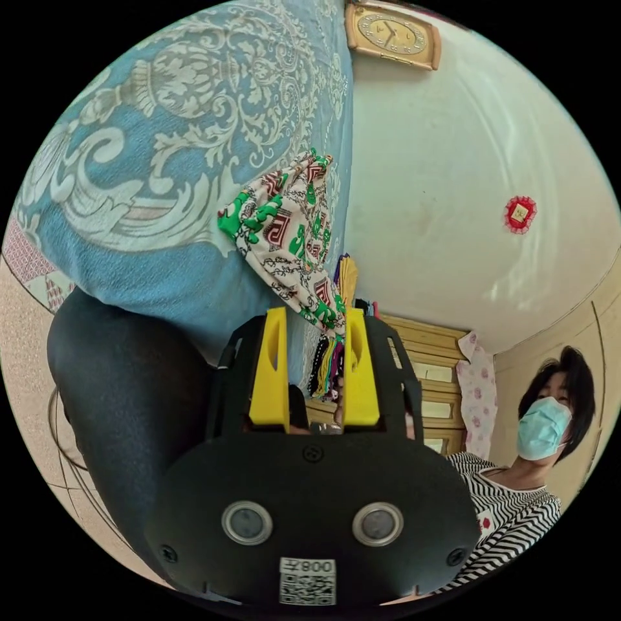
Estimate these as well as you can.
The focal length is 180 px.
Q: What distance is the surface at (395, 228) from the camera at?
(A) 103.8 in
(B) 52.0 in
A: B
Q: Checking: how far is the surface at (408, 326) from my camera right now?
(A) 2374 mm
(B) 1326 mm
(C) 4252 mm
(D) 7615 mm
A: A
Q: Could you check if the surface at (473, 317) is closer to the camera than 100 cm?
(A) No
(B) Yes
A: A
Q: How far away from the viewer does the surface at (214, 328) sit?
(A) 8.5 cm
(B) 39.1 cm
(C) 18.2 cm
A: C
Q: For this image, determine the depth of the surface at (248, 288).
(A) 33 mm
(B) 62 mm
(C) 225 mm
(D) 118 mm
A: C
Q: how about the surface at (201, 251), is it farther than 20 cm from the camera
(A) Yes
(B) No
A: B
